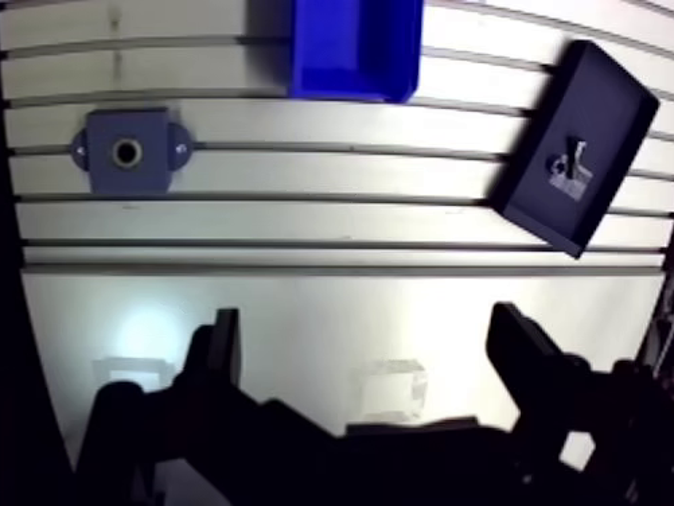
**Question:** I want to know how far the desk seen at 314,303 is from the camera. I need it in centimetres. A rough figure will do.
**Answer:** 54

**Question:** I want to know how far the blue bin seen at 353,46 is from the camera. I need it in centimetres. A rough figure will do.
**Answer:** 45

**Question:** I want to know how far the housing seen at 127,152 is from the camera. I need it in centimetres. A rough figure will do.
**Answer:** 44

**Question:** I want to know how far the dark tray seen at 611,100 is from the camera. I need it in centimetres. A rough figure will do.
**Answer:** 50

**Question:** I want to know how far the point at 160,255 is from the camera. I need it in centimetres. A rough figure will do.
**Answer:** 50

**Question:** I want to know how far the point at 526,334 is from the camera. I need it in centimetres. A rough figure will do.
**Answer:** 15

